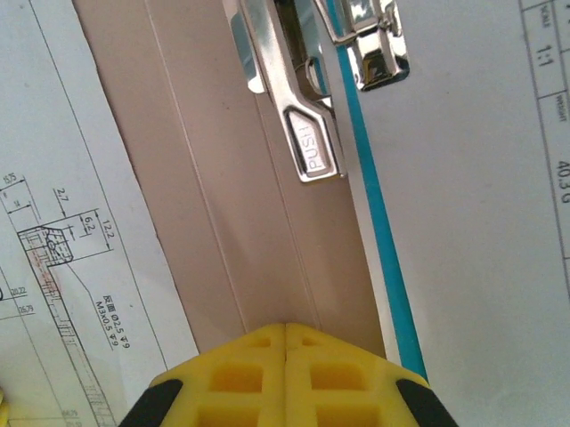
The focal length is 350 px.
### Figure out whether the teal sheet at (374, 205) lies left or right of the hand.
right

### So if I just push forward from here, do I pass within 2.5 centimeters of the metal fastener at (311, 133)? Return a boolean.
False

